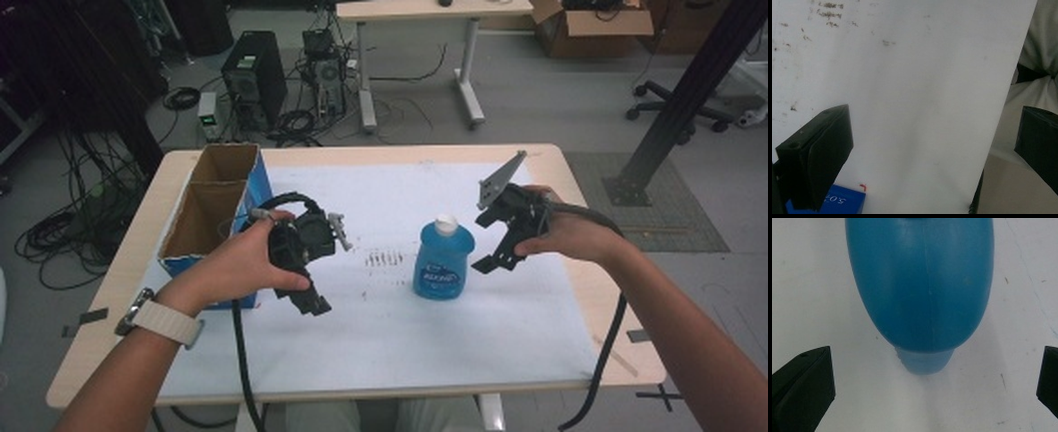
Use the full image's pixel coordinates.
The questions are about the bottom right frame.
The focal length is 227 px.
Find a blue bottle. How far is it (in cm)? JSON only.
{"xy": [920, 286], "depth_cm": 7.1}
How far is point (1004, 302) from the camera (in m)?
0.24
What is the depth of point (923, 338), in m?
0.08
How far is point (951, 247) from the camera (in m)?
0.07
